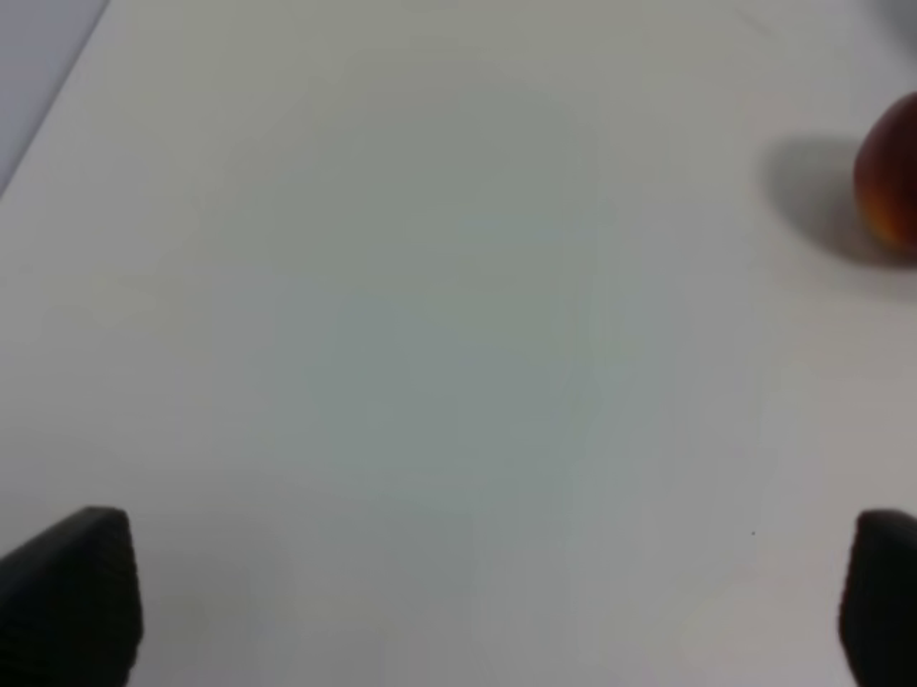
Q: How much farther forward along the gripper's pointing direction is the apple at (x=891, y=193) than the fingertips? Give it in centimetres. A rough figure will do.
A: Estimated 29 cm.
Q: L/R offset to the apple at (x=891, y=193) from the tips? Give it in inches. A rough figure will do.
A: Just about 7 in right.
